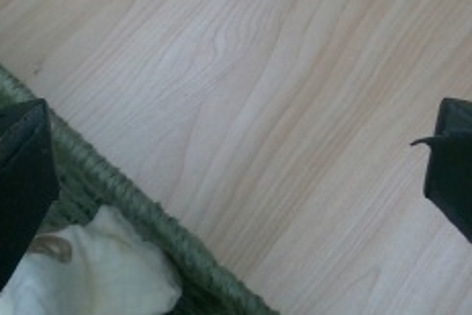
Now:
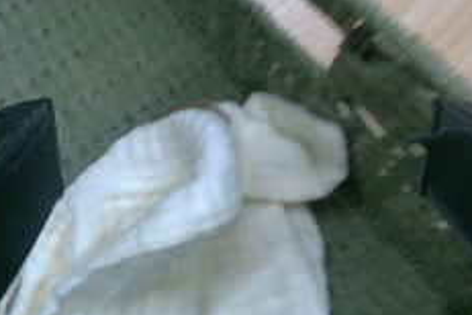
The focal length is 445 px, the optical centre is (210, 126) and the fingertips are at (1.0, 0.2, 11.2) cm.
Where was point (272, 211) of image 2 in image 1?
out of view
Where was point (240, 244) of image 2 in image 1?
out of view
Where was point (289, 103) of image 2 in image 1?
[125, 219]
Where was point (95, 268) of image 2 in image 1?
out of view
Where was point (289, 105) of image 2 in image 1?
[125, 220]
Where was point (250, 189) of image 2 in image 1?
[104, 309]
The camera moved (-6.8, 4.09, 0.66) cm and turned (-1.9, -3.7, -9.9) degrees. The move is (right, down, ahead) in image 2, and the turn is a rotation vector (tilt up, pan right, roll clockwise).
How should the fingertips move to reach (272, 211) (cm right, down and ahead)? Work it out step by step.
Match in image 1: out of view, so can't triangulate
Estimated depth: about 20.2 cm
Right of the camera = (x - centre x) * depth / focal length = (272 - 210) * 20.2 / 445 = 2.8 cm
Down from the camera = (y - centre y) * depth / focal length = (211 - 126) * 20.2 / 445 = 3.9 cm
Offset = (right, down, depth) - fingertips = (2.8, 3.9, 20.2) - (1.0, 0.2, 11.2) = (1.8, 3.7, 9.0) cm
If I closed now, would that point be between the fingertips? no
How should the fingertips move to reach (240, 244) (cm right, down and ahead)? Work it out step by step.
Match in image 1: out of view, so can't triangulate
Estimated depth: about 19.2 cm
Right of the camera = (x - centre x) * depth / focal length = (240 - 210) * 19.2 / 445 = 1.3 cm
Down from the camera = (y - centre y) * depth / focal length = (244 - 126) * 19.2 / 445 = 5.1 cm
Offset = (right, down, depth) - fingertips = (1.3, 5.1, 19.2) - (1.0, 0.2, 11.2) = (0.3, 4.9, 8.0) cm
If I closed now, would that point be between the fingertips? no
